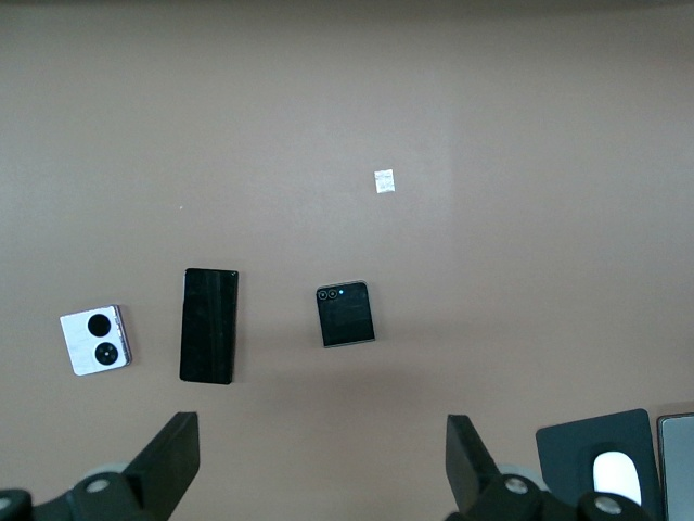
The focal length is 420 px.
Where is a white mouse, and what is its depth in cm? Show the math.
Pixel: (615, 474)
Endpoints: (593, 478), (638, 478)
Size in the image = 638 - 593 = 45 px
Physical size ≈ 6.1 cm
Depth = focal length × physical size / size in the image = 420 × 6.1 / 45 = 56.9 cm
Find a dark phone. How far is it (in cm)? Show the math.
Pixel: (210, 290)
Endpoints: (206, 382), (211, 269)
Size in the image = √((211 - 206)² + (382 - 269)²) = 113 px
Physical size ≈ 15.6 cm
Depth = focal length × physical size / size in the image = 420 × 15.6 / 113 = 58.0 cm
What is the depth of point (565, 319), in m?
0.584
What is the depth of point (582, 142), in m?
0.569
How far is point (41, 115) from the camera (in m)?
0.565
